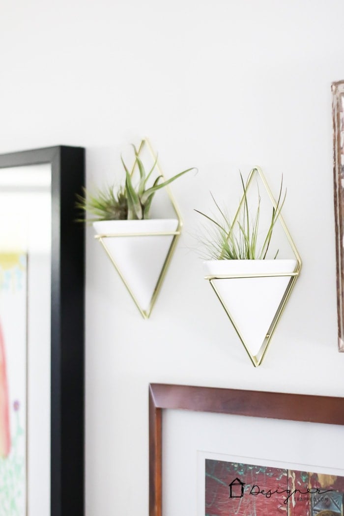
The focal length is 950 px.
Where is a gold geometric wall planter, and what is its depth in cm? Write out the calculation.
Pixel: (255, 289)
Edges: (252, 363), (261, 171)
Span in the image = √((261 - 252)² + (363 - 171)²) = 192 px
True span ≈ 18.0 cm
Distance = focal length × true span / span in the image = 950 × 18.0 / 192 = 89.1 cm
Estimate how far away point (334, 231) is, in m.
0.885
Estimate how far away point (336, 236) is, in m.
0.879
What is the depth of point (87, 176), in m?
1.052
